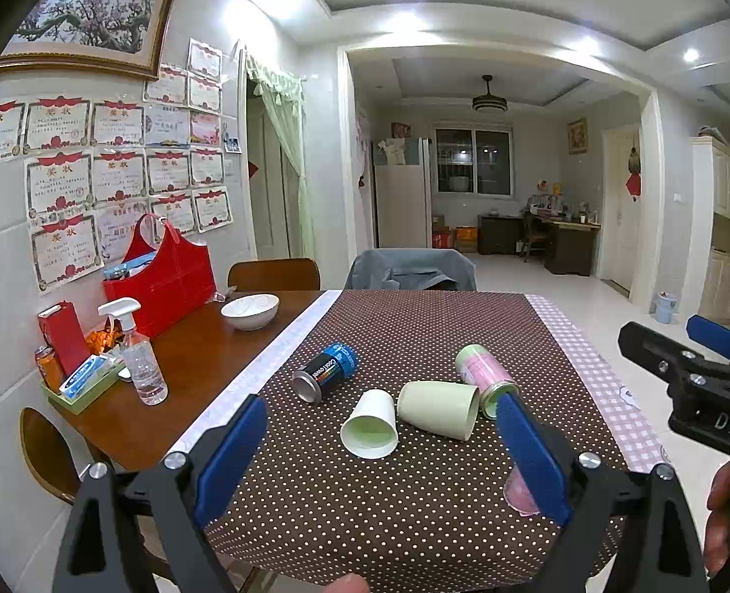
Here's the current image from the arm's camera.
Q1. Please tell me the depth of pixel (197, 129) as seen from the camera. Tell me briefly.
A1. Somewhere near 115.1 cm.

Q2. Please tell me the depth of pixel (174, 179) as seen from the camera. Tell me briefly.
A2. Somewhere near 106.4 cm.

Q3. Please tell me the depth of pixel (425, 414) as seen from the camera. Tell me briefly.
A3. Somewhere near 38.5 cm.

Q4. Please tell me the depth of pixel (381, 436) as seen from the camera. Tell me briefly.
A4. Somewhere near 37.6 cm.

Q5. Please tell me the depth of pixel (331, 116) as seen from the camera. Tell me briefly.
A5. Somewhere near 234.5 cm.

